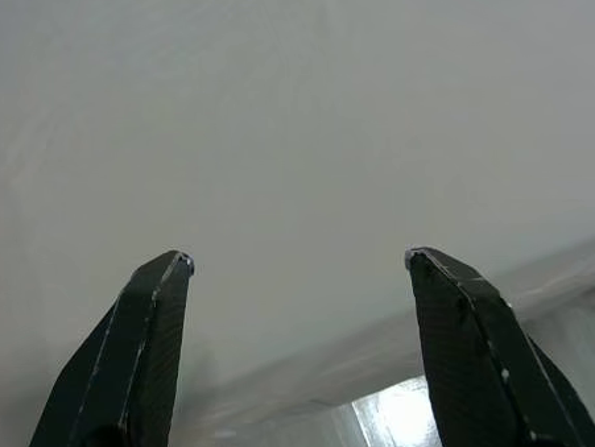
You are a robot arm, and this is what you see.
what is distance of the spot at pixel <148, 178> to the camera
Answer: Approximately 33 cm
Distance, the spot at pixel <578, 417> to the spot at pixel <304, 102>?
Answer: Approximately 30 cm
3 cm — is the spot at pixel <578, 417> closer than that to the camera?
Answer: No
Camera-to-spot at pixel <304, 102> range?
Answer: Approximately 35 cm
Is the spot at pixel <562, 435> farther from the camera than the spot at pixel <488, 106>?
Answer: No
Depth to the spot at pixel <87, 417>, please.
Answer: Approximately 7 cm
